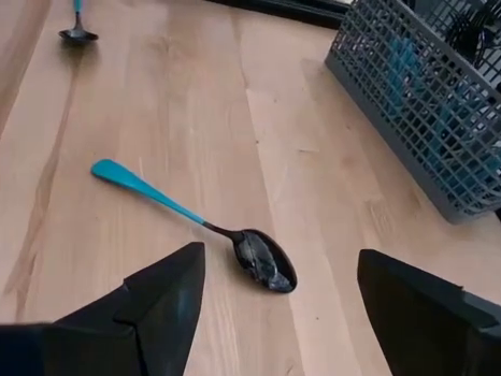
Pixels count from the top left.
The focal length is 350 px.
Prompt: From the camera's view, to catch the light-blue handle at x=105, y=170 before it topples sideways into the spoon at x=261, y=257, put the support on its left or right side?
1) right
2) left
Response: 1

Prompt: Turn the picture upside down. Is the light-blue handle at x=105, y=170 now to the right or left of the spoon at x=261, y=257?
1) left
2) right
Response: 2

